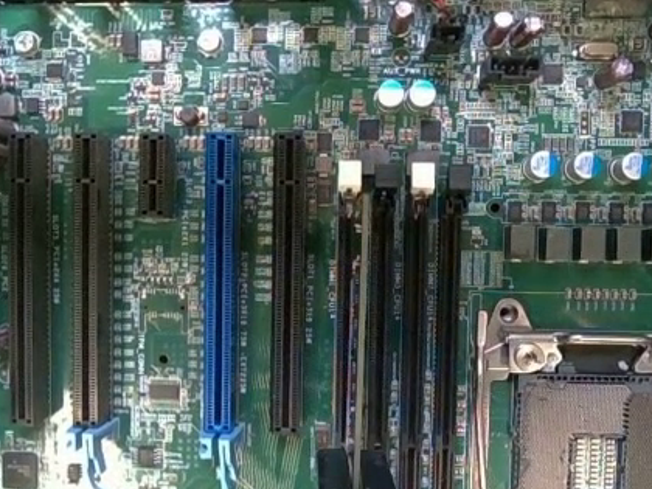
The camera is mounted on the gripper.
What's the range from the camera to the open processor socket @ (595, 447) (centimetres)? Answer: 18.6 centimetres
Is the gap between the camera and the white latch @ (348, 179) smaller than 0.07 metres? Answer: Nope
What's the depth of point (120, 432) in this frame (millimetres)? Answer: 190 millimetres
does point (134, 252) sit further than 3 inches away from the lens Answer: Yep
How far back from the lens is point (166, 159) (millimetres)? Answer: 185 millimetres
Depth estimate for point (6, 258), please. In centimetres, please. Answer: 19.0 centimetres
